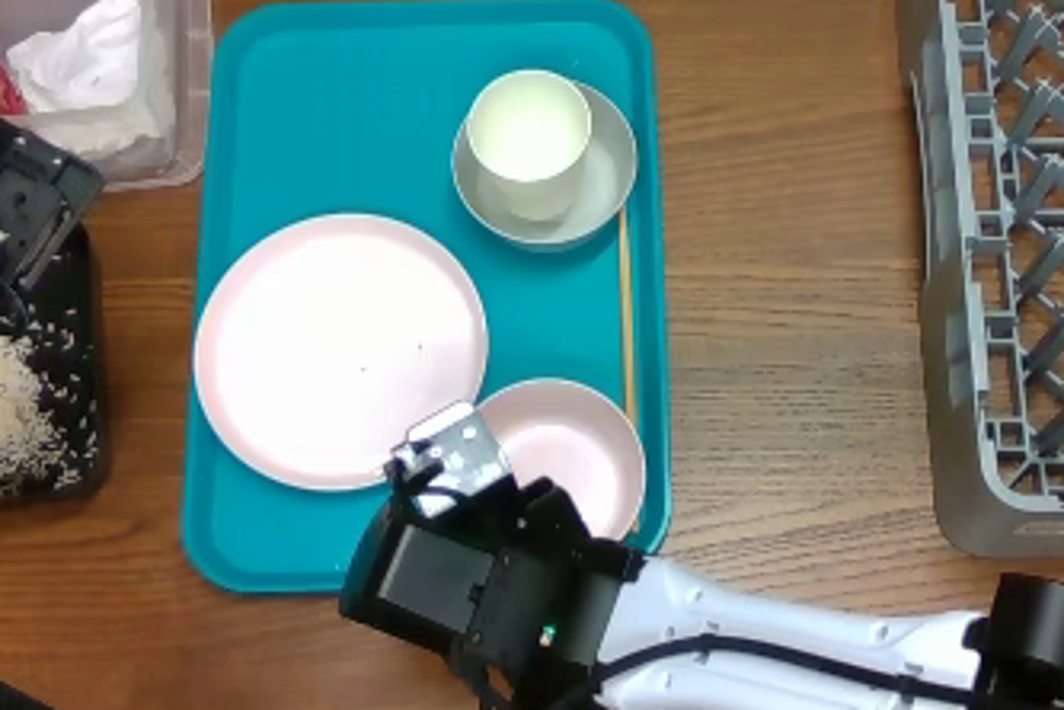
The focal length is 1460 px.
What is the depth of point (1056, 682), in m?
0.492
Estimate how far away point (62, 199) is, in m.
0.686
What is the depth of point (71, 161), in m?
0.709
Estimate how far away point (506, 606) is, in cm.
66.0
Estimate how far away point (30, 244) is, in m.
0.678
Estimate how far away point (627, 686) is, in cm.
57.5
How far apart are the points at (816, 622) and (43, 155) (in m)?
0.437
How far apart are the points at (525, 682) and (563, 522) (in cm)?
17.6
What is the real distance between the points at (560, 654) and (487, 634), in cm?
5.5
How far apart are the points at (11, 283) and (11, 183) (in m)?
0.046
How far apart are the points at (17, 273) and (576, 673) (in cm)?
32.1
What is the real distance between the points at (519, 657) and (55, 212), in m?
0.300
